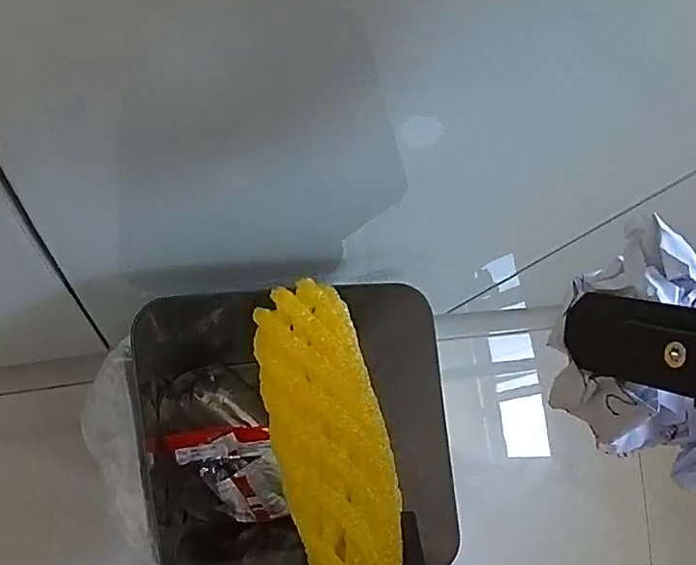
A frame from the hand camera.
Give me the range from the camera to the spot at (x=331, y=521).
I'd say 8.6 centimeters.
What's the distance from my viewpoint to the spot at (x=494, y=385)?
I'd say 74.6 centimeters.
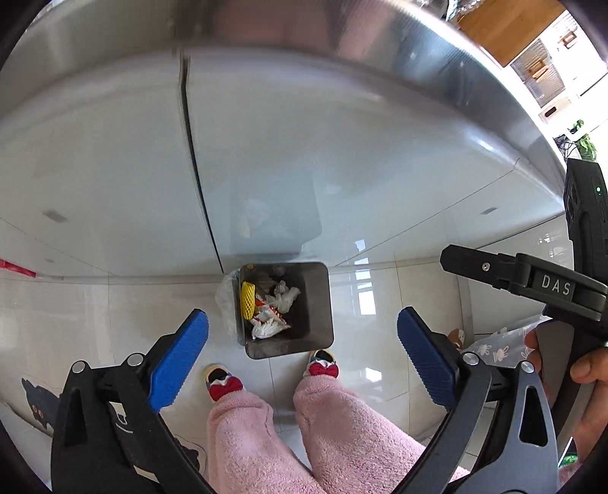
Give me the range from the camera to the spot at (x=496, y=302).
I'd say 85.4 centimeters.
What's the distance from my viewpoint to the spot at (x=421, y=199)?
I'd say 28.1 centimeters.
